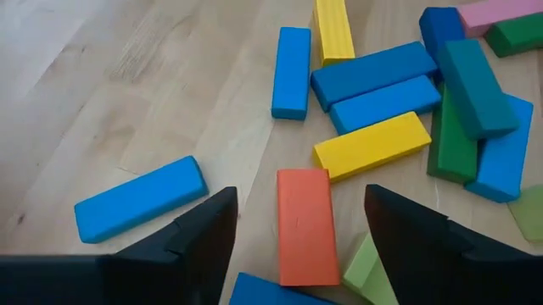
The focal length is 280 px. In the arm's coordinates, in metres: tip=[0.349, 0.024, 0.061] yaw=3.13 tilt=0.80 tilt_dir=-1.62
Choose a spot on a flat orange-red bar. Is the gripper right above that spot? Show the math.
Flat orange-red bar: at (305, 224)
Where the gripper would land: (291, 222)
Gap right in the picture ≈ 0.007 m
Gap up in the picture ≈ -0.001 m
Picture right, in the arm's axes = (cos(yaw), sin(yaw)) = (cos(3.13), sin(3.13)) = (-1.000, 0.012)
Picture up, in the arm's axes = (-sin(yaw), cos(yaw)) = (-0.012, -1.000)
Move = gap right × picture right + gap up × picture up = 0.007 × (-1.000, 0.012) + (-0.001) × (-0.012, -1.000) = (-0.007, 0.001) m
Target = tip + move = (0.349, 0.024) + (-0.007, 0.001) = (0.342, 0.025) m
Distance to move = √((-0.007)² + 0.001²) = 0.007 m
Lined up (within 0.02 m)? 0.007 < 0.02, so yes
